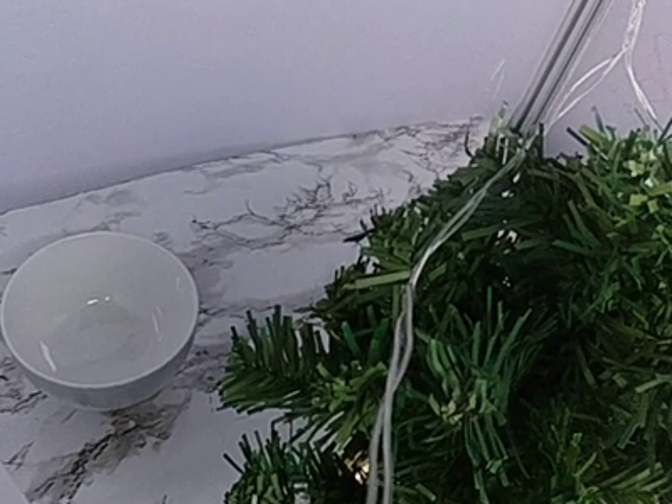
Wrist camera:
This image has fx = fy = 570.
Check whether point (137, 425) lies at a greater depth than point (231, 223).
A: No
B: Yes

A

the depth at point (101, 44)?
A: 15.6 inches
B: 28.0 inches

A

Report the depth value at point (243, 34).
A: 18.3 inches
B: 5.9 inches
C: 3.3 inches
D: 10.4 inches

A

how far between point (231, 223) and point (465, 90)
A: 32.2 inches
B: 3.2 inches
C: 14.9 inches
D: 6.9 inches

C

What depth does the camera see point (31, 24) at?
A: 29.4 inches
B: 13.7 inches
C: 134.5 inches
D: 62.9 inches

B

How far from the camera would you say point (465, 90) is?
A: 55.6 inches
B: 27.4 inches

B

